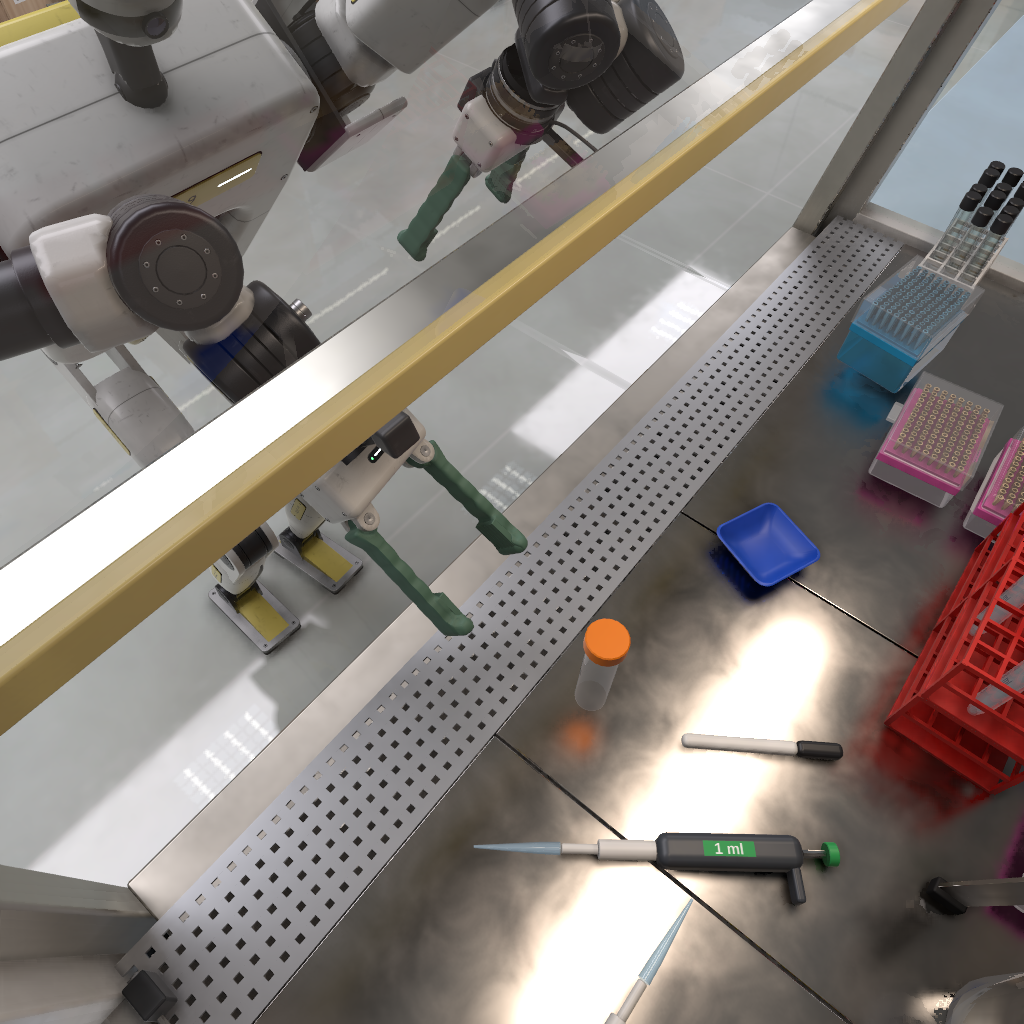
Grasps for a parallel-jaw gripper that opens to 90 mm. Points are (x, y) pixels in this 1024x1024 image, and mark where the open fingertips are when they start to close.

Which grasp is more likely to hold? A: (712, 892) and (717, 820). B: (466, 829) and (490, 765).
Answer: A

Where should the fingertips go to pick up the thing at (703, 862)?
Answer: [[636, 878], [639, 827]]

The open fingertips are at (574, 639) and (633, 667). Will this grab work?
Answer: Yes

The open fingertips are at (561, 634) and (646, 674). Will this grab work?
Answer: Yes

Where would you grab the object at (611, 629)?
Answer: [[569, 644], [636, 667]]

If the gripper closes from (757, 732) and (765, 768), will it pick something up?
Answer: Yes

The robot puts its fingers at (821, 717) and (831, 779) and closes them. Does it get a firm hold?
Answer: No

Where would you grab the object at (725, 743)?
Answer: [[757, 731], [761, 768]]

